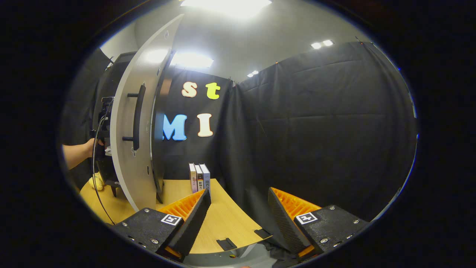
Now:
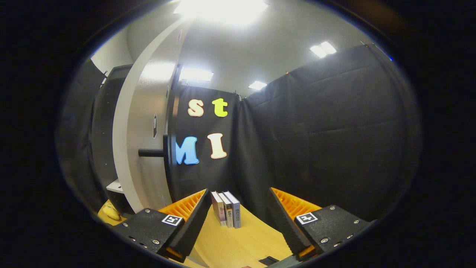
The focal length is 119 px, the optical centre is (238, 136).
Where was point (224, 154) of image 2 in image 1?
[211, 133]
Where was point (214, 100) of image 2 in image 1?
[208, 84]
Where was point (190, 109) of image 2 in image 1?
[184, 91]
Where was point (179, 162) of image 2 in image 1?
[168, 137]
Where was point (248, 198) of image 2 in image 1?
[229, 179]
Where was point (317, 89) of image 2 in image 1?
[303, 76]
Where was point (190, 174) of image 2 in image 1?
[176, 150]
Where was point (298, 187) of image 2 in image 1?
[275, 170]
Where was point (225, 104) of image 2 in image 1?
[218, 88]
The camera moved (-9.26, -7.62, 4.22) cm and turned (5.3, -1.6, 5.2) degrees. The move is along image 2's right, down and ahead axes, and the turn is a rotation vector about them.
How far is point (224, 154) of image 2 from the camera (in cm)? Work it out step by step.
In image 1: (211, 133)
Lens distortion: small
Without the rotation = (211, 133) rotated by (-5.3, 1.6, -5.2) degrees = (215, 146)
Disparity in x = 215 - 224 = -9 px, too small to triangulate
Estimated depth ≈ 99.3 cm
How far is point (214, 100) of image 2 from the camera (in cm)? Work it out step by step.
In image 1: (208, 84)
Lens distortion: too large to triangulate
Estimated depth ≈ 109.4 cm
